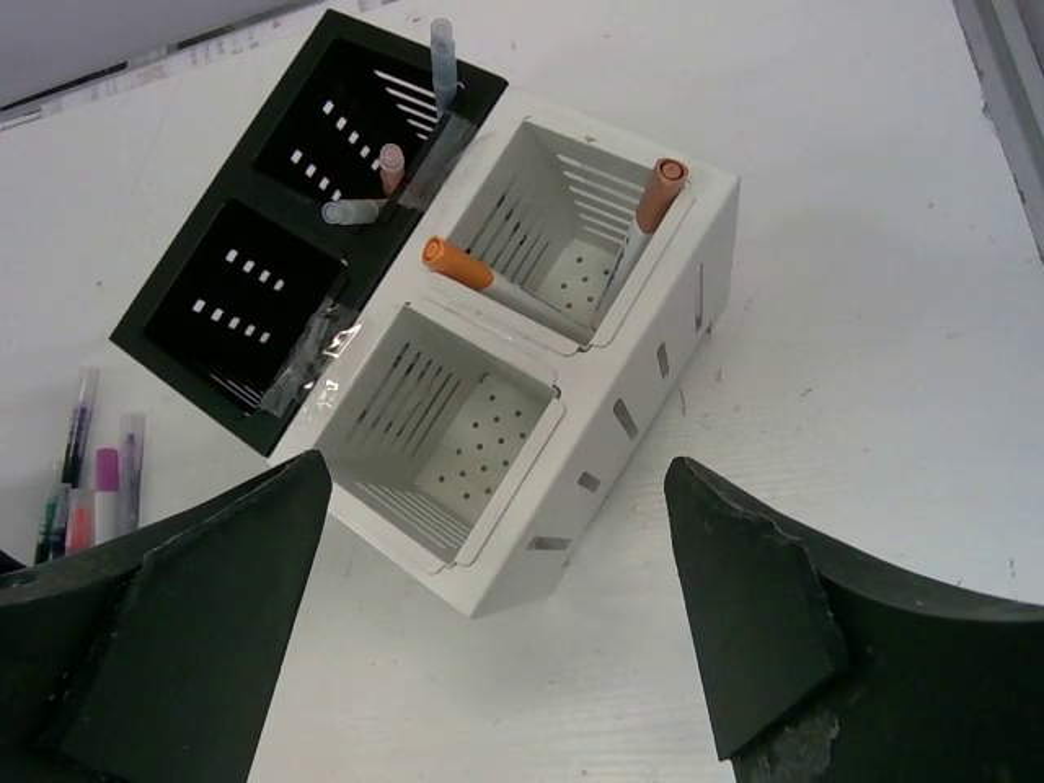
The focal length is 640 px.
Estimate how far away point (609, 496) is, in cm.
34.9
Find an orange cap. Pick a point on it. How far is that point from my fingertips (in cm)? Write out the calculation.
Where the fingertips would meet: at (495, 472), depth ≈ 14.9 cm
Orange cap: at (444, 256), depth ≈ 24.8 cm
Forward = object depth − fingertip depth = 24.8 − 14.9 = 9.9 cm
Right of the fingertips ≈ -2.4 cm
Down from the fingertips ≈ -7.2 cm
Distance = √(forward² + right² + down²) = √(9.9² + (-2.4)² + (-7.2)²) = 12.5 cm
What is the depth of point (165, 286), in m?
0.290
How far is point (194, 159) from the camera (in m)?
0.478
